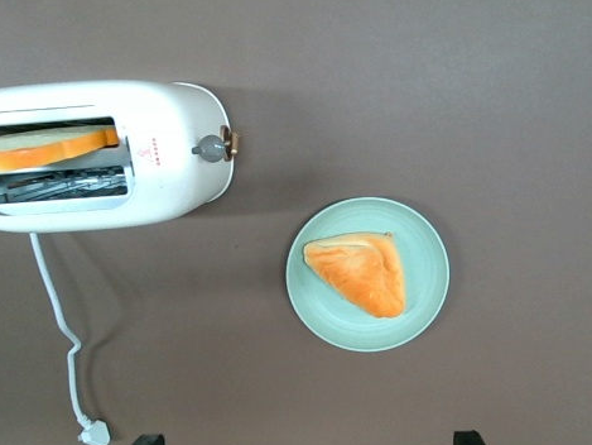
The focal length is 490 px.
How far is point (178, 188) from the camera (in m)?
0.431
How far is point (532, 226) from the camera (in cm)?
59.3
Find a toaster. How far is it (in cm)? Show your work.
Position in the image: (167, 164)
Endpoints: (86, 82), (93, 229)
Size in pixels = sqrt((93 - 86)^2 + (229 - 82)^2) = 147 px
True size ≈ 12.7 cm
Distance = focal length * true size / size in pixels = 490 * 12.7 / 147 = 42.3 cm
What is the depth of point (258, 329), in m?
0.640
